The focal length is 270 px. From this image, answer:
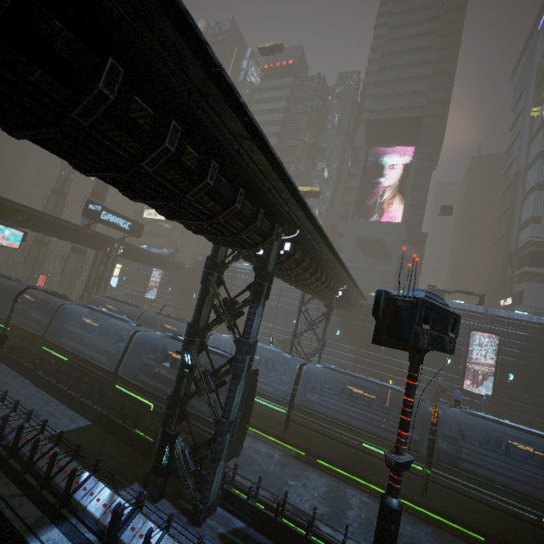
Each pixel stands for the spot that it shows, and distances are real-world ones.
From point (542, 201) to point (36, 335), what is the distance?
7028cm

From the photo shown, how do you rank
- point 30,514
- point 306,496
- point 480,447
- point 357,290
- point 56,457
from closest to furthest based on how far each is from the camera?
point 30,514
point 56,457
point 306,496
point 480,447
point 357,290

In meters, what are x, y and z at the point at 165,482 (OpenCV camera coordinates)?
(-4.13, 8.16, 10.57)

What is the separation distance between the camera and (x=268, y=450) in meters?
18.3

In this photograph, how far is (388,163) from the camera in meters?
65.6

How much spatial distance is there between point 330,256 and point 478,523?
15.7 m

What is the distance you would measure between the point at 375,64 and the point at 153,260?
199 ft

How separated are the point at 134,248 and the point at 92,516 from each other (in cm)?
3772

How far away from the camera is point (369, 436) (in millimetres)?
16367

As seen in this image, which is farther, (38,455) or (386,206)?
(386,206)

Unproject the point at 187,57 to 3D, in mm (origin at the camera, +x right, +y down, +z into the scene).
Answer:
(-1526, -3886, 4942)

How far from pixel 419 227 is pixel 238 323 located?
3525 cm

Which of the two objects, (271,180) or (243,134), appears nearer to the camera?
(243,134)

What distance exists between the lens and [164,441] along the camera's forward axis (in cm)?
1085

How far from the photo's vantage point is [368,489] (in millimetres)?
16503

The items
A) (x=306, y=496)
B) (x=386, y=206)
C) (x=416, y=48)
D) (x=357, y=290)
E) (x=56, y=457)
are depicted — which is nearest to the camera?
(x=56, y=457)

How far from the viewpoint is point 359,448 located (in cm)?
1651

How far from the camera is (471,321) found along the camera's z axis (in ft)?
101

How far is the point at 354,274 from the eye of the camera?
154 feet

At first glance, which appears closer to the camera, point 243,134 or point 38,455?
point 243,134

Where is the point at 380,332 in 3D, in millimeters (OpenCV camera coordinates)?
(3004, 1678, 7559)

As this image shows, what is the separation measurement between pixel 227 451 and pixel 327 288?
12099 millimetres

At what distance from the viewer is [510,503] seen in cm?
1342
